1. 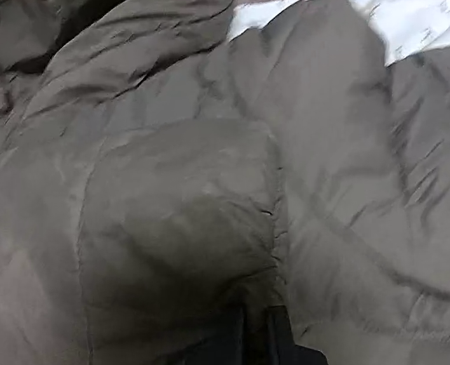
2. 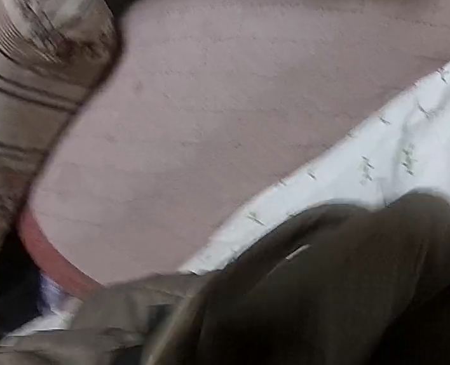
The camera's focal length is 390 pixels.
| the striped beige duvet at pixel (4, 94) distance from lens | 349 millimetres. |
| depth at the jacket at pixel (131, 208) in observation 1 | 131 millimetres. |
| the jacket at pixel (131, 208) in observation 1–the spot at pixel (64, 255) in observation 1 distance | 32 millimetres. |
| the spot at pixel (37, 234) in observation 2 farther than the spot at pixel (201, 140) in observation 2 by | 99 millimetres. |
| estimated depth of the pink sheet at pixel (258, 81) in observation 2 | 340 millimetres. |
